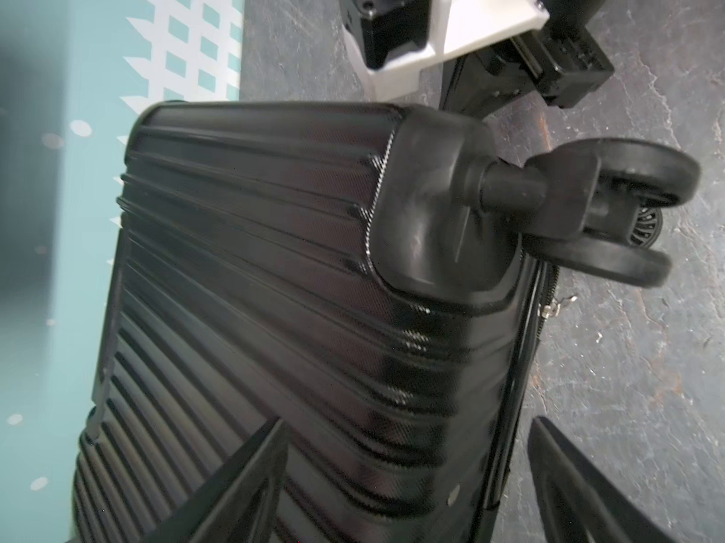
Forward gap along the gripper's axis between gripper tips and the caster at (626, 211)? 4.6 cm.
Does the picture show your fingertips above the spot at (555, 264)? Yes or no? No.
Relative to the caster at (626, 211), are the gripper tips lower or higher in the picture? Lower.
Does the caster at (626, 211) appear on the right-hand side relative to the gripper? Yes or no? yes
